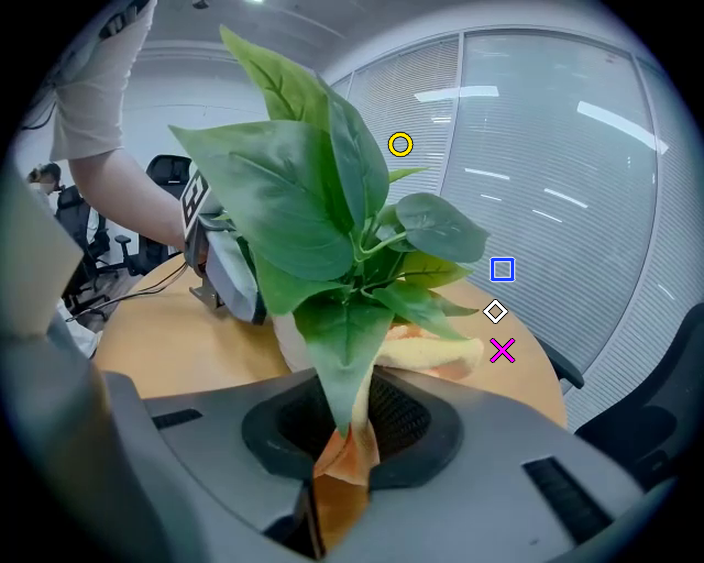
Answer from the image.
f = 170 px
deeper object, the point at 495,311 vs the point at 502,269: the point at 502,269
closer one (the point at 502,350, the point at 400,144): the point at 502,350
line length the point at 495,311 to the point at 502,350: 18.6 centimetres
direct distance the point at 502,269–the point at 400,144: 94.8 centimetres
